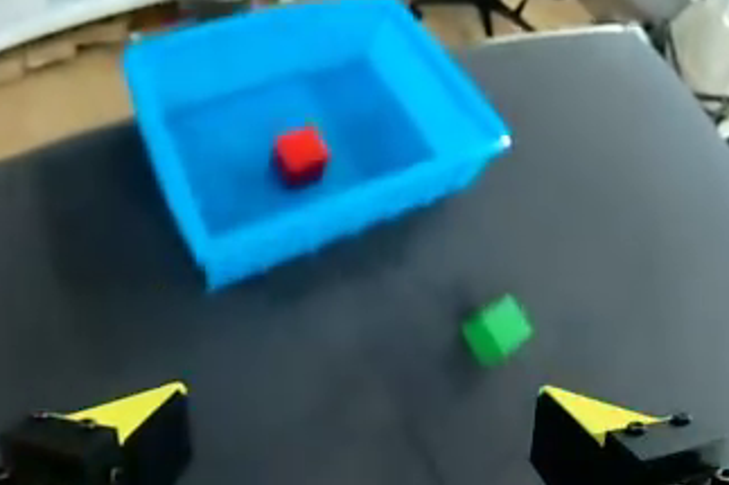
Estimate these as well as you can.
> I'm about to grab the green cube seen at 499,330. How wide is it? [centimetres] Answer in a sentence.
The estimated width of the green cube seen at 499,330 is 4.5 cm.
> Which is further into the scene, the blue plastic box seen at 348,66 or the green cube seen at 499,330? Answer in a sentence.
For the blue plastic box seen at 348,66 versus the green cube seen at 499,330, the deeper object is the blue plastic box.
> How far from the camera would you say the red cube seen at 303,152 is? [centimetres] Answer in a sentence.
The camera is separated from the red cube seen at 303,152 by 32.2 cm.
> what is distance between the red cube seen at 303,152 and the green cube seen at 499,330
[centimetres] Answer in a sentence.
The segment joining the red cube seen at 303,152 and the green cube seen at 499,330 has a length of 17.8 cm.
